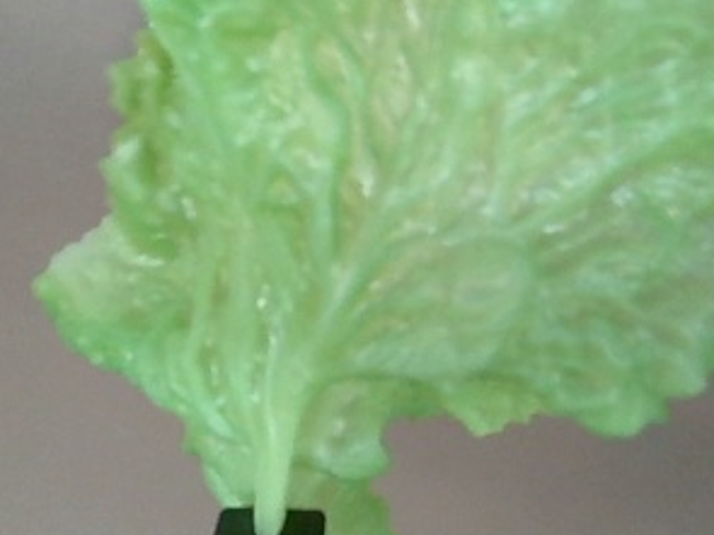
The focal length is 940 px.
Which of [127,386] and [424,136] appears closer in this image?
[424,136]

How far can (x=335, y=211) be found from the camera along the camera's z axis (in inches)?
5.48

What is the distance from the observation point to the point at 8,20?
18.44 inches

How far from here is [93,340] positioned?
6.10 inches

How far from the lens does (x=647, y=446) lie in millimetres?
484

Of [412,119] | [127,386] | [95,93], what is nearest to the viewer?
[412,119]

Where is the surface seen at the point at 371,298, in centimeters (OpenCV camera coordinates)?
(0.2, 0.5, 14.0)

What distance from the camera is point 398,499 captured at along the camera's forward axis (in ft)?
1.670

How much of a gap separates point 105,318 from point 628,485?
1.305 feet

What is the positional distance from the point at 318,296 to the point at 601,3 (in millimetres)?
59

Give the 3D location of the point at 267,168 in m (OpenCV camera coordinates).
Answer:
(-0.013, -0.015, 0.139)

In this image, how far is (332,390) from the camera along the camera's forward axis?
5.72 inches

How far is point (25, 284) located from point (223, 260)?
39.4 cm

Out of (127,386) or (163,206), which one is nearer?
(163,206)

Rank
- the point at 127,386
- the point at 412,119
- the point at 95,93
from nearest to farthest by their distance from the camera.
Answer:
the point at 412,119 < the point at 95,93 < the point at 127,386

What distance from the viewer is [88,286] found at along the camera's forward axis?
0.154 metres

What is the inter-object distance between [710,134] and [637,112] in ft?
0.038

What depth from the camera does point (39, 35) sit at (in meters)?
0.468

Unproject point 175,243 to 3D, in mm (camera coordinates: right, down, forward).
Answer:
(-29, -4, 149)

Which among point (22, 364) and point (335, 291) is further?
point (22, 364)

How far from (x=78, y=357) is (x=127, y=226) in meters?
0.382

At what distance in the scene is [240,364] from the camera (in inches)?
5.66
